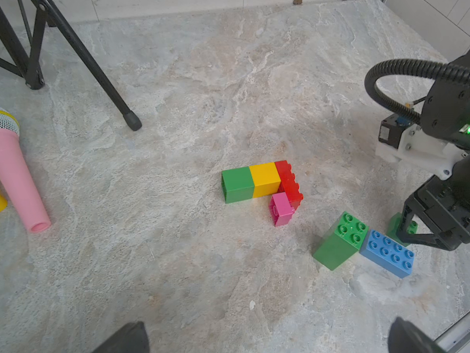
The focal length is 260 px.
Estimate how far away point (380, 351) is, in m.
0.29
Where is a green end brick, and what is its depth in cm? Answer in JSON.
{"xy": [345, 235], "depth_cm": 27.7}
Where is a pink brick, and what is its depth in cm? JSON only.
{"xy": [280, 209], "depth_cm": 33.2}
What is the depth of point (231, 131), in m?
0.42
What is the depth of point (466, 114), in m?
0.20
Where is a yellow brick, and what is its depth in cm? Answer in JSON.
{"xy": [265, 175], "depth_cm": 35.4}
